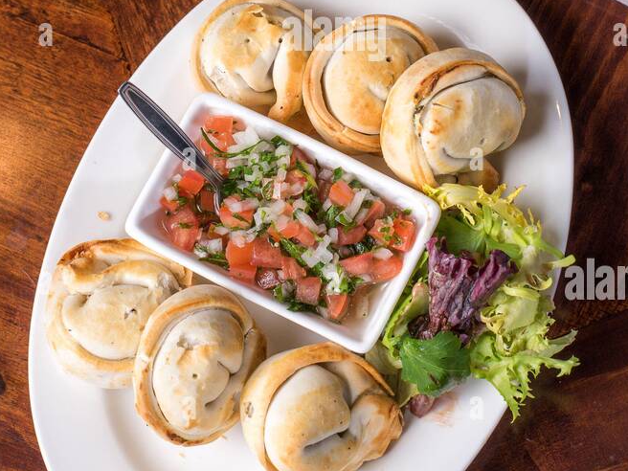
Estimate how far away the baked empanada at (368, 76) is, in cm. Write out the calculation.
Edge pixels: (392, 16), (324, 141)
Physical size ≈ 6.1 cm
Apparent size = √((392 - 324)² + (141 - 16)²) = 142 px
Focal length ≈ 1350 px
Distance = focal length · physical size / apparent size = 1350 · 6.1 / 142 = 58.0 cm
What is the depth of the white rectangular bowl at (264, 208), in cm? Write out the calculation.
Edge pixels: (159, 160), (406, 283)
Physical size ≈ 11.5 cm
Apparent size = √((406 - 159)² + (283 - 160)²) = 276 px
Distance = focal length · physical size / apparent size = 1350 · 11.5 / 276 = 56.2 cm
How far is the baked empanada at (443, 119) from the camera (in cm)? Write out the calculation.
Edge pixels: (382, 118), (524, 118)
Physical size ≈ 5.9 cm
Apparent size = 524 - 382 = 142 px
Distance = focal length · physical size / apparent size = 1350 · 5.9 / 142 = 56.1 cm
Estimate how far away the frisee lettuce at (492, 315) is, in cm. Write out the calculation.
Edge pixels: (514, 191), (514, 418)
Physical size ≈ 9.5 cm
Apparent size = 418 - 191 = 227 px
Distance = focal length · physical size / apparent size = 1350 · 9.5 / 227 = 56.5 cm
